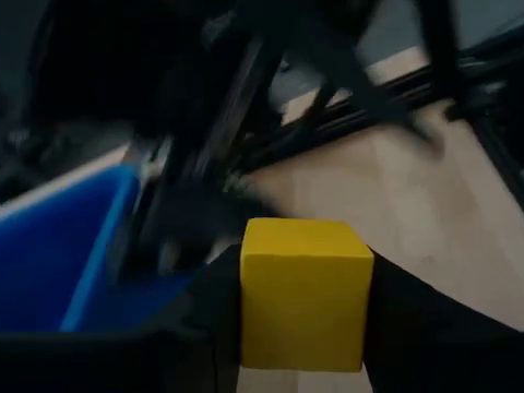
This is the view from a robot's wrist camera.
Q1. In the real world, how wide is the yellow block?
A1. around 2.9 cm

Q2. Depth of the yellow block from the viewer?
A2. around 8.0 cm

